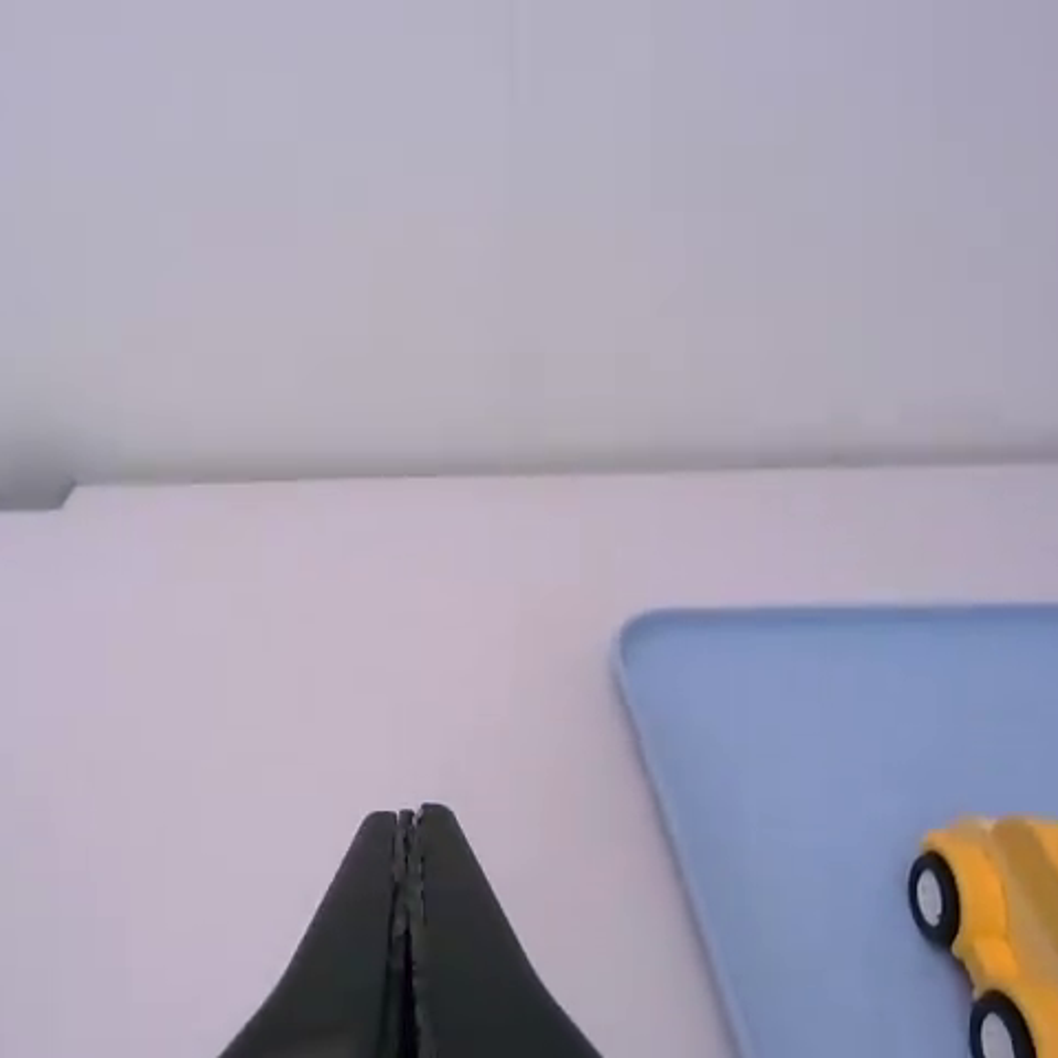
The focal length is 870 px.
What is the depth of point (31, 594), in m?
0.466
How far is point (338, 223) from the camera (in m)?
0.516
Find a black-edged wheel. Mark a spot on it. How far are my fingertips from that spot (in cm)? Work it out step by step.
Where the fingertips would meet: at (412, 856), depth ≈ 9.5 cm
Black-edged wheel: at (935, 902), depth ≈ 28.1 cm
Ahead = object depth − fingertip depth = 28.1 − 9.5 = 18.6 cm
Right of the fingertips ≈ 17.3 cm
Down from the fingertips ≈ 8.4 cm
Distance = √(ahead² + right² + down²) = √(18.6² + 17.3² + 8.4²) = 26.8 cm
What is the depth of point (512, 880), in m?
0.311
